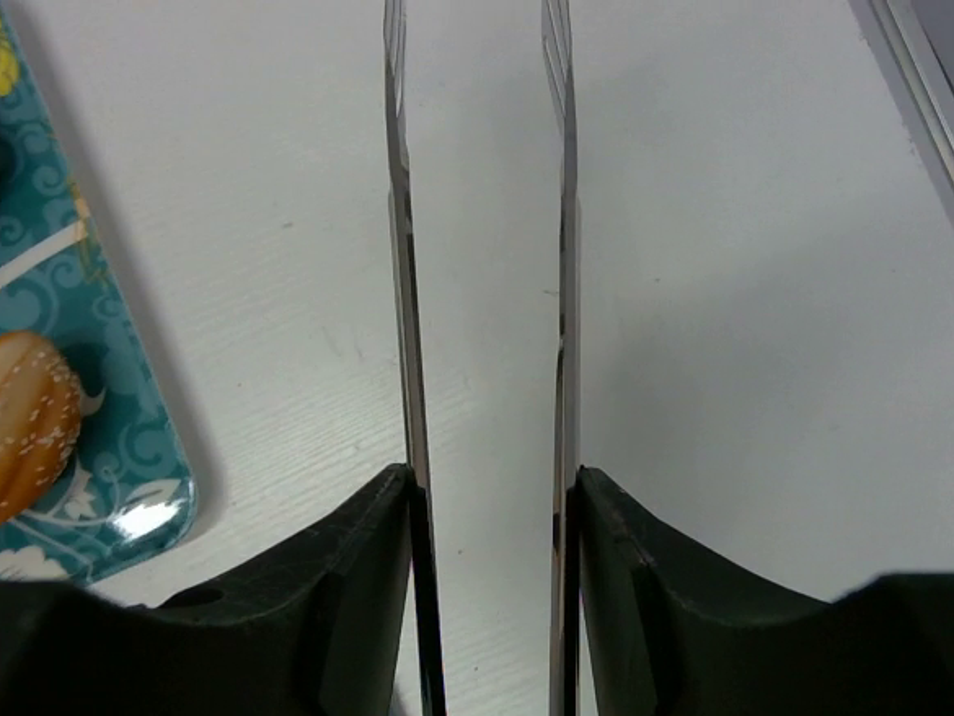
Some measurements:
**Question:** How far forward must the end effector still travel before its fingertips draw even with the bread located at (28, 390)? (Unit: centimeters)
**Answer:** 7.1cm

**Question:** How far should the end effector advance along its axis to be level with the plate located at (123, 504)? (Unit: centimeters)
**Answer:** 5.9cm

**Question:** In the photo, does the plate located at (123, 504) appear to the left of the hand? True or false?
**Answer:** True

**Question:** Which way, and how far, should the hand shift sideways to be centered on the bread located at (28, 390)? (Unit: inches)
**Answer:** Left by 6.8in

